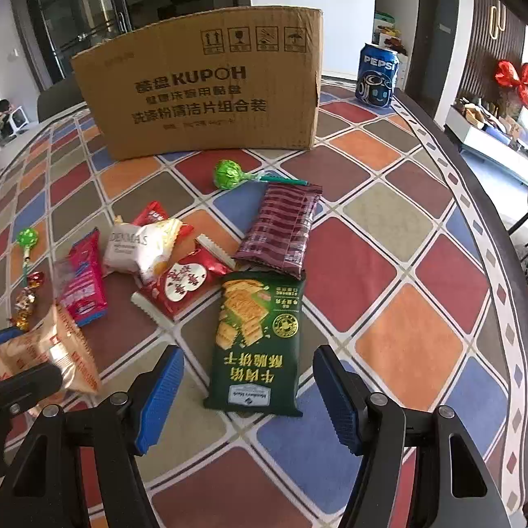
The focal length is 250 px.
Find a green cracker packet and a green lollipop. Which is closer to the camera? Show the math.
Green cracker packet: at (255, 369), depth ≈ 12.4 cm
Green lollipop: at (229, 176), depth ≈ 18.7 cm
Compare the depths: 12.4 < 18.7
Closer: green cracker packet
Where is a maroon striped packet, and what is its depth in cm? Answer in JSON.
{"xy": [275, 242], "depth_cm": 16.3}
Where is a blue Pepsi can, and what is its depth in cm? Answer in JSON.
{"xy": [368, 83], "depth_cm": 26.3}
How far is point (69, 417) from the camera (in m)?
0.062
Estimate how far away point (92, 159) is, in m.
0.271
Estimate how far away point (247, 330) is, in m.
0.135
